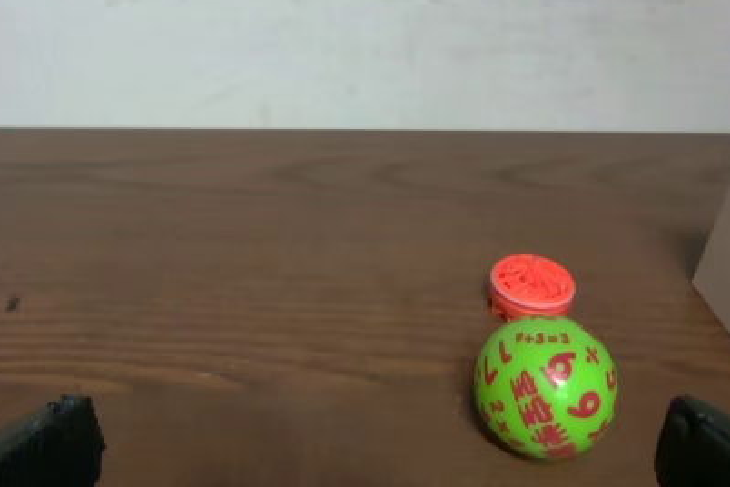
Ignoring sideways offset, the orange disc is ahead of the fingertips along the tool axis by 0.242 m.
To line the gripper up with the orange disc, it needs to move 0.102 m right.
